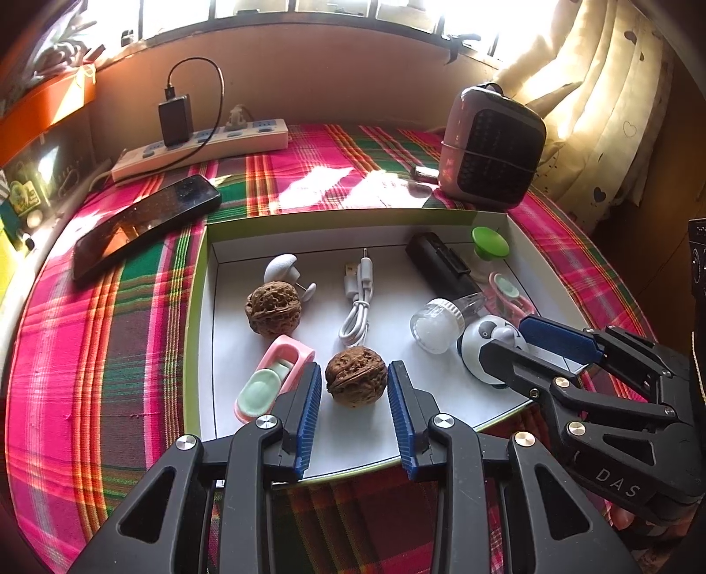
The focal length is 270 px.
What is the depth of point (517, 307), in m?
0.16
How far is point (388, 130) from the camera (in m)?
0.42
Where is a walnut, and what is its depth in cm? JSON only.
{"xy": [356, 375], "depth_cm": 11.5}
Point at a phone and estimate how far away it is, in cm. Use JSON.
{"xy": [187, 200], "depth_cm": 20.3}
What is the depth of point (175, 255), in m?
0.18
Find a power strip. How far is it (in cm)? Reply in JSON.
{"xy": [265, 134], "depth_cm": 28.4}
